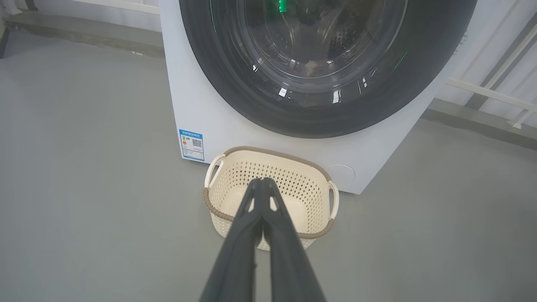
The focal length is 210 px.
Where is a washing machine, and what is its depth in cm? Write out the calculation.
Position in the image: (306, 76)
Edge pixels: (171, 96), (434, 96)
Size in pixels = 434 - 171 = 263 px
True size ≈ 56.5 cm
Distance from the camera = focal length * true size / size in pixels = 210 * 56.5 / 263 = 45.1 cm
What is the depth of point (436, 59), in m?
0.326
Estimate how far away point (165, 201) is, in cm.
51.5
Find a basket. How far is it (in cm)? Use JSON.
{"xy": [246, 162], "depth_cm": 55.0}
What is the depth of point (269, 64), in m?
0.430
